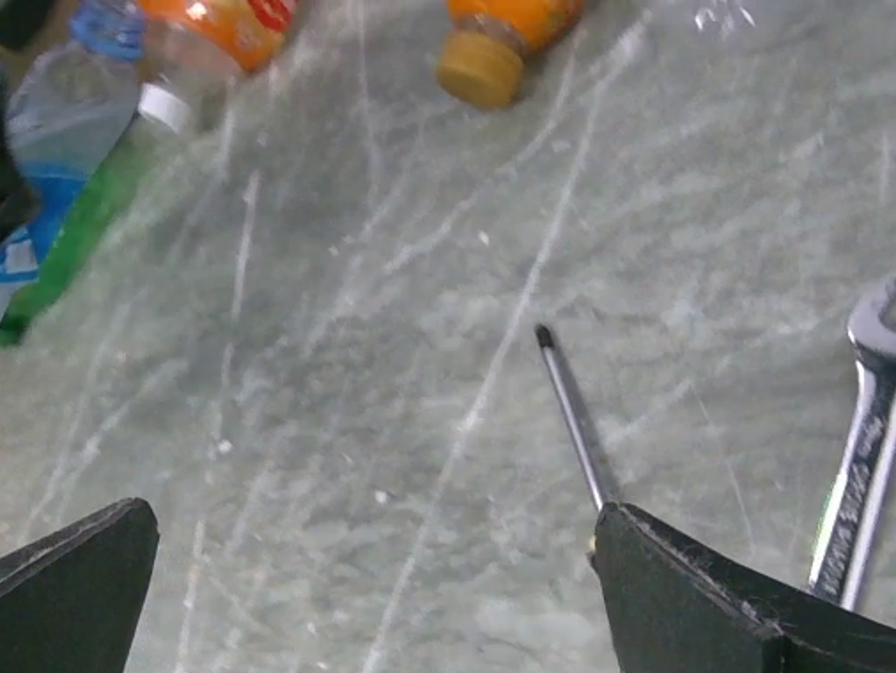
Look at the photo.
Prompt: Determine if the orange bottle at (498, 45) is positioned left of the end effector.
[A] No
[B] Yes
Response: A

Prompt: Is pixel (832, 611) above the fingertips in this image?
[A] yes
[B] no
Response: B

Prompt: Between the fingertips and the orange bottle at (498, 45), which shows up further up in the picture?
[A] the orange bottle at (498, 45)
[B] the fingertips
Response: A

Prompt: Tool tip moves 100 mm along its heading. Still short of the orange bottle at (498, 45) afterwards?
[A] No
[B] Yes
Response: B

